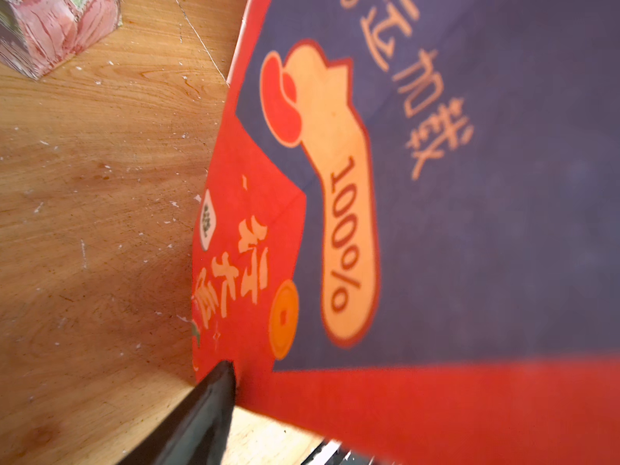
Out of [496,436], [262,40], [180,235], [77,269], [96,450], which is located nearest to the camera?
[496,436]

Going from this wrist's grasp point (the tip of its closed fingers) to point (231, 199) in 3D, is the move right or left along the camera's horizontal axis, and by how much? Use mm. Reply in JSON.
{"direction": "left", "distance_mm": 44}

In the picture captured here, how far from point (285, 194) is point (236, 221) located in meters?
0.041

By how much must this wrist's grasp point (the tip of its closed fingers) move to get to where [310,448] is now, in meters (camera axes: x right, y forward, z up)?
(-0.006, 0.129, -0.123)

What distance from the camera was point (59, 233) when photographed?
20.2cm

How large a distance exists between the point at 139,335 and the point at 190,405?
158 millimetres

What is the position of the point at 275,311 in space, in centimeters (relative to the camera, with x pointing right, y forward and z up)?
(-1.1, 9.1, -2.5)

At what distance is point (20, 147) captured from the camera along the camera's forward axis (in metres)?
0.209

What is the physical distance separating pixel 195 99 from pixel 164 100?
31 millimetres

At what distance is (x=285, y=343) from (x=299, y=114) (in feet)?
0.218

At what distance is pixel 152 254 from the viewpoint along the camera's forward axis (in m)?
0.223

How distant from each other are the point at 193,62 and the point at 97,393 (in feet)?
1.013

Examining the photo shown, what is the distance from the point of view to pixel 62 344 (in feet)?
0.601

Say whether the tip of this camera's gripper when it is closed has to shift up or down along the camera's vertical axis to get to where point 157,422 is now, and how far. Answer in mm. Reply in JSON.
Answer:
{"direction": "down", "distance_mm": 73}

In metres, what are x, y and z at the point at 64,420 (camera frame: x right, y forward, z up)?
(-0.147, 0.173, -0.106)

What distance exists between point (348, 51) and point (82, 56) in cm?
30.8

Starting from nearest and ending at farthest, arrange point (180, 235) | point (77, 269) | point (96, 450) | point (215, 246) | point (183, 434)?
point (183, 434) < point (215, 246) < point (96, 450) < point (77, 269) < point (180, 235)

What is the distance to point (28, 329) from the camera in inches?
7.05

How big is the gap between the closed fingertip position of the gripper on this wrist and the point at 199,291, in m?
0.116

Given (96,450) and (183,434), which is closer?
(183,434)

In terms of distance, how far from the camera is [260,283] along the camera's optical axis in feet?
0.336

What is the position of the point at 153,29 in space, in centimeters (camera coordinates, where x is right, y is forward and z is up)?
(-17.4, 29.9, 21.3)

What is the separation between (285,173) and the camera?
9.1 centimetres

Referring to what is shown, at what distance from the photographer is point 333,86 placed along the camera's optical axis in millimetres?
68

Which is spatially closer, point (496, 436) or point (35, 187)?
point (496, 436)

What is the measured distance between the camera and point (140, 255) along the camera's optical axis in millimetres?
219

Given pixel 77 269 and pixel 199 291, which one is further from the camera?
pixel 77 269
